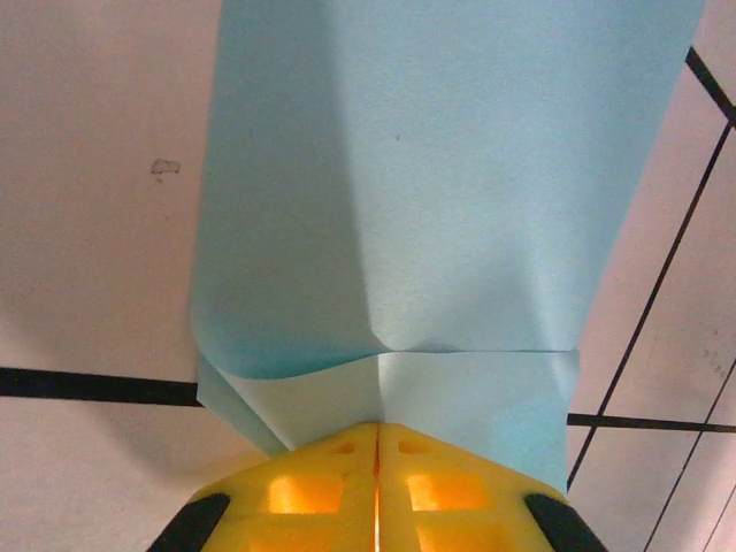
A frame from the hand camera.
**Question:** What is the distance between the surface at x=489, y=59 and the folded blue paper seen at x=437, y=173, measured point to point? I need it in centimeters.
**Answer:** 2.2

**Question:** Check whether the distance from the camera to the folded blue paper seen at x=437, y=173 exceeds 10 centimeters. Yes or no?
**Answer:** no

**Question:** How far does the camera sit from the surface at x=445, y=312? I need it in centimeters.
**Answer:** 9.2

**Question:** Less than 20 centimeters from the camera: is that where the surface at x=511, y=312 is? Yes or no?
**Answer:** yes

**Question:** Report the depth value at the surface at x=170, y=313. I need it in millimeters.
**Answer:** 64

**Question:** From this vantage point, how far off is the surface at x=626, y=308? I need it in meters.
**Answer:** 0.133

